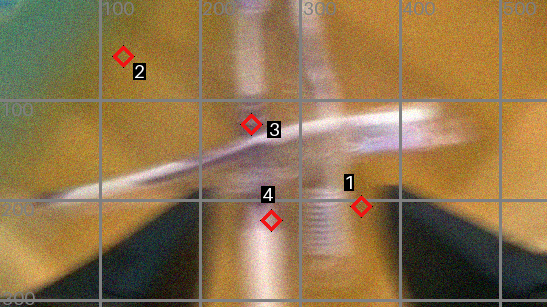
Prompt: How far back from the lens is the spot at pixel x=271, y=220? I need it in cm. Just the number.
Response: 18.7

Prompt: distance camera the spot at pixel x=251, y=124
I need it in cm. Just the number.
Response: 18.7

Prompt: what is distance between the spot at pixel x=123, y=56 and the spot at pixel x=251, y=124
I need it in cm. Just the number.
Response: 7.4

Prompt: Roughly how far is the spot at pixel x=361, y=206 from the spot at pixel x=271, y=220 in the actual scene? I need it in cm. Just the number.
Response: 3.9

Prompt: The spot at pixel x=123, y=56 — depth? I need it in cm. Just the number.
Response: 20.6

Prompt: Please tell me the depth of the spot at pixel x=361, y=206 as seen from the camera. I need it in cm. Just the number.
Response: 19.4

